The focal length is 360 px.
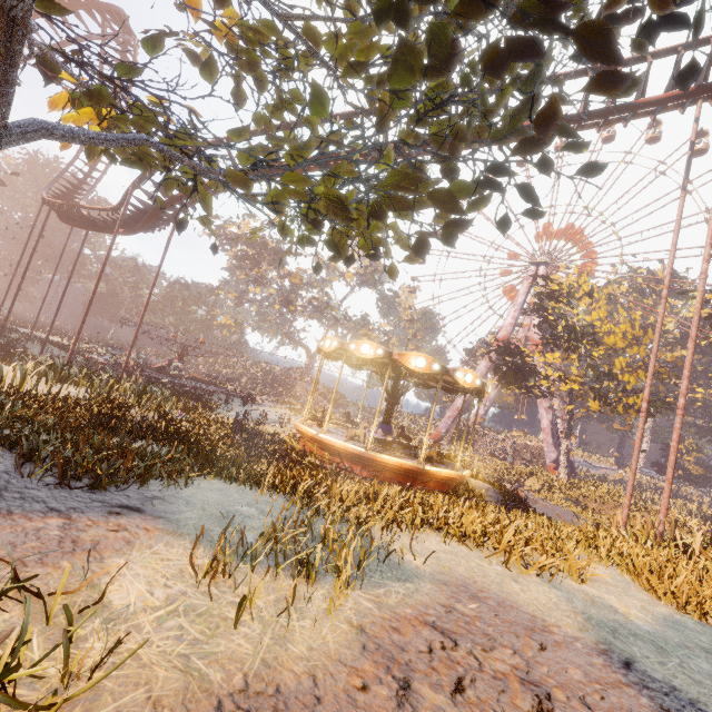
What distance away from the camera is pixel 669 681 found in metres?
3.36

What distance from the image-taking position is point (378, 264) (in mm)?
65250

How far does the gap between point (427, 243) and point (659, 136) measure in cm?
6199

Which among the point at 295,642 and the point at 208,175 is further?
the point at 295,642

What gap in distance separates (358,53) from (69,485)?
4873 millimetres

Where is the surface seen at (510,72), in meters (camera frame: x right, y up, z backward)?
(0.79, 1.45, -1.82)

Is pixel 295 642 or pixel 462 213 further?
pixel 295 642

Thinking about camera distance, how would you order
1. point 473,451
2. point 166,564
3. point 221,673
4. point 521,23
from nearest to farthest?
point 521,23 → point 221,673 → point 166,564 → point 473,451

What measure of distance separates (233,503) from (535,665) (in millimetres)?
3671

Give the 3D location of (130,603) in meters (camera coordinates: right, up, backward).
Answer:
(-1.56, -1.71, -2.46)

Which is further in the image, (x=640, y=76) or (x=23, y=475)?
(x=23, y=475)

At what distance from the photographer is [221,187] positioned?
3607 millimetres

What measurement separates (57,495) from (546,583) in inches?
241

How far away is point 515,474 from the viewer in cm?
3033

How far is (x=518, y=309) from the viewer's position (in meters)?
47.4

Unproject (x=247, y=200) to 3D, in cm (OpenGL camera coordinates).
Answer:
(-78, 112, -257)

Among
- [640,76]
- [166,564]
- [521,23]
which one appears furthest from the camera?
[166,564]

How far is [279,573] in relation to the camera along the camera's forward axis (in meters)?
3.36

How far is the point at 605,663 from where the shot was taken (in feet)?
11.0

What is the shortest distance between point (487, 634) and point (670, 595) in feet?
14.3

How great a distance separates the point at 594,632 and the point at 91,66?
703 cm

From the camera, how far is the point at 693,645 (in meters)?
4.28

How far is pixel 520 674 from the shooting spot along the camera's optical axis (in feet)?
9.37
